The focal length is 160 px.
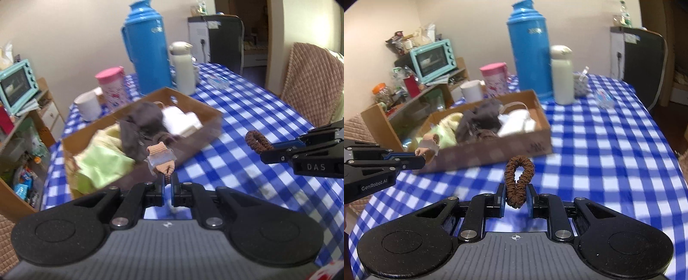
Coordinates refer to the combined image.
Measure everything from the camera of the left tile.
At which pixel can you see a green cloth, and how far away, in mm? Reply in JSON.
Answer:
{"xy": [102, 161], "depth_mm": 278}

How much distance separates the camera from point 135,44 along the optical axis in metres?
0.43

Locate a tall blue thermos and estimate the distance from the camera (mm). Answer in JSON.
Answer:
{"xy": [146, 47], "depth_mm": 435}

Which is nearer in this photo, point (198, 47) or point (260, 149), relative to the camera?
point (260, 149)

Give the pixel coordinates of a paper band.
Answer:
(160,159)

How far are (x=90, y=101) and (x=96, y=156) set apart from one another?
10.74 inches

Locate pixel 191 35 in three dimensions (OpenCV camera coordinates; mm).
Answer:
(186, -780, 1063)

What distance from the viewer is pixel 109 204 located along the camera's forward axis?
0.251 feet

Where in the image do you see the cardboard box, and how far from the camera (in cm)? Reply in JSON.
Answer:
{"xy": [206, 108], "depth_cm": 36.6}

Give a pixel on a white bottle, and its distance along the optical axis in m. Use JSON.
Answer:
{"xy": [183, 67], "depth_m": 0.486}

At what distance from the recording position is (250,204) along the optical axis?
72 mm

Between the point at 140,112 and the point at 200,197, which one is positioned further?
the point at 140,112

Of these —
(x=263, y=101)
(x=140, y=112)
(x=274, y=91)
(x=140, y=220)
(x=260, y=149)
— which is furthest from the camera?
(x=274, y=91)

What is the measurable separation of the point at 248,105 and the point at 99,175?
461 millimetres

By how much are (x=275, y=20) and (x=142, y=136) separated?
2.17 metres

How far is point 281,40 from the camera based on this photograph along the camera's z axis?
132.0 cm

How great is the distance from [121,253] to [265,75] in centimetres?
340.7

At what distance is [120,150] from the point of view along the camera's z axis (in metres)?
0.31

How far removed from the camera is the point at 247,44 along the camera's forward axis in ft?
8.93

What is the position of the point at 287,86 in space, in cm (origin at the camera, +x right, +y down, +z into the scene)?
(80.9, -33.7, 82.0)

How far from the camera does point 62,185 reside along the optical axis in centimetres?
31.6

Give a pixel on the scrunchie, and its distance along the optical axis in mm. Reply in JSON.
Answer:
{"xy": [256, 140], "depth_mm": 209}

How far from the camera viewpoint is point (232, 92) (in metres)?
0.53
